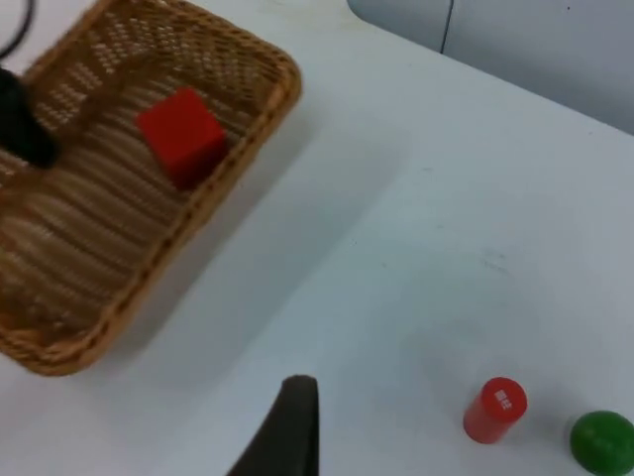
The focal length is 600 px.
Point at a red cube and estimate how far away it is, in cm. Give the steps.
Pixel: (185, 138)
Endpoints: (157, 156), (216, 120)
Size in the image = √((216 − 157)² + (156 − 120)²) = 69 px
Actual size ≈ 5.6 cm
Distance = focal length × actual size ÷ size in the image = 600 × 5.6 ÷ 69 = 48.7 cm
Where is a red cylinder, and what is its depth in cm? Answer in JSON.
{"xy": [500, 404], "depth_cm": 39.0}
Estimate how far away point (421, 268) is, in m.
0.510
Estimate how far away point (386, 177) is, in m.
0.560
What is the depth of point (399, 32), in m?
0.692
